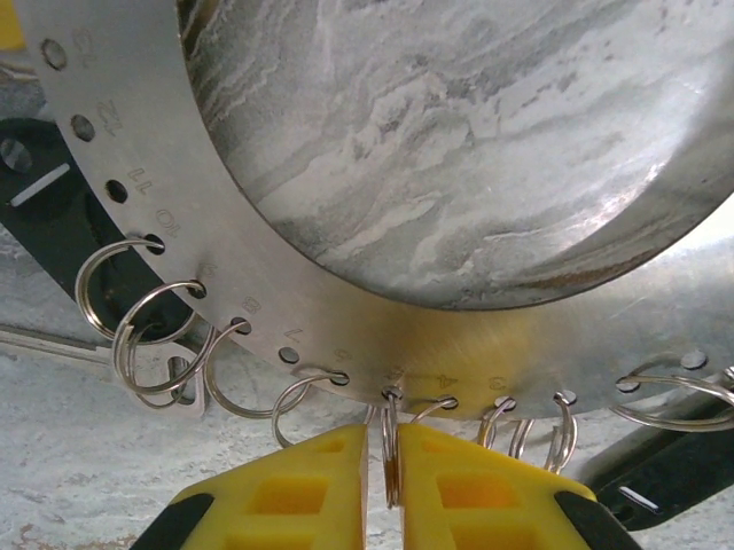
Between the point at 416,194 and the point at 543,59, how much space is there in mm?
28

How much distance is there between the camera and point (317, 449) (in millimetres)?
77

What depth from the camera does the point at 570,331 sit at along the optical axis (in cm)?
8.2

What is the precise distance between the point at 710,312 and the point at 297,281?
74mm

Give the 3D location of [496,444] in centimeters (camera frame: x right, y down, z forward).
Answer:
(2.8, 3.9, 10.3)

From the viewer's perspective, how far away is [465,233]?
3.21 inches

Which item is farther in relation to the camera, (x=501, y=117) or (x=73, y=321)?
(x=73, y=321)

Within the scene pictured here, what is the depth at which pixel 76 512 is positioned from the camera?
0.135 m

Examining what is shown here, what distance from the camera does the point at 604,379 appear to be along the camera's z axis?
86 millimetres

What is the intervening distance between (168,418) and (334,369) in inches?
1.96

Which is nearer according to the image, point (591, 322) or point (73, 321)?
point (591, 322)

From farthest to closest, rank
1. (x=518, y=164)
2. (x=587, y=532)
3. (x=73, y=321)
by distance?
(x=73, y=321)
(x=518, y=164)
(x=587, y=532)

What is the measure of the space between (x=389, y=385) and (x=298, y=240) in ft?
0.116

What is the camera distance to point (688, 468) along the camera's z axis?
9.6 centimetres

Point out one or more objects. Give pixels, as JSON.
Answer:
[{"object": "keyring", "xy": [391, 450]}]

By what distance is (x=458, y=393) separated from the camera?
0.092 m

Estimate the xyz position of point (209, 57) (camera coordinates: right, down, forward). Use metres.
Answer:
(-0.027, -0.036, 0.073)

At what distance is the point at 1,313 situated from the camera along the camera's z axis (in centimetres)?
10.2
